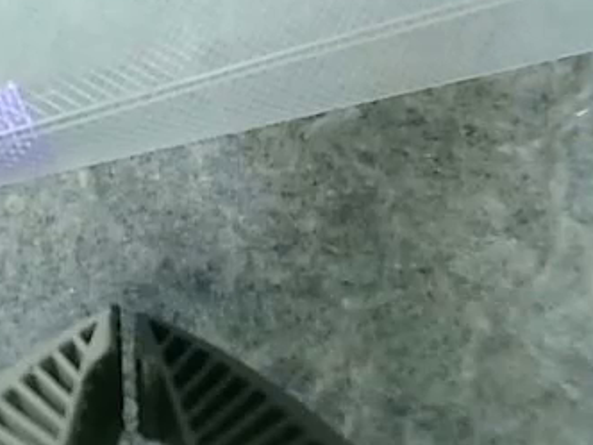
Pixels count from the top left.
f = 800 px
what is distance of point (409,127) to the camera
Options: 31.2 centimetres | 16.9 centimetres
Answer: 16.9 centimetres
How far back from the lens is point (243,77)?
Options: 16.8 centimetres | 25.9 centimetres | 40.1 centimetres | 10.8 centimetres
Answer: 16.8 centimetres
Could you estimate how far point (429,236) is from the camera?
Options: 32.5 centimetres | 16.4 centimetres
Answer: 16.4 centimetres
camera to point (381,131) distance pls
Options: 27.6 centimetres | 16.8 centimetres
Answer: 16.8 centimetres
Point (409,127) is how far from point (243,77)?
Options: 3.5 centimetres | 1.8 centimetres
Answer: 3.5 centimetres
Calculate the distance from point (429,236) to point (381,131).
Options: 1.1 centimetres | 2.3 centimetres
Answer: 2.3 centimetres
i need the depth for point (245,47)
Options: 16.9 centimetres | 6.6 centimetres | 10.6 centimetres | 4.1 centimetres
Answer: 16.9 centimetres
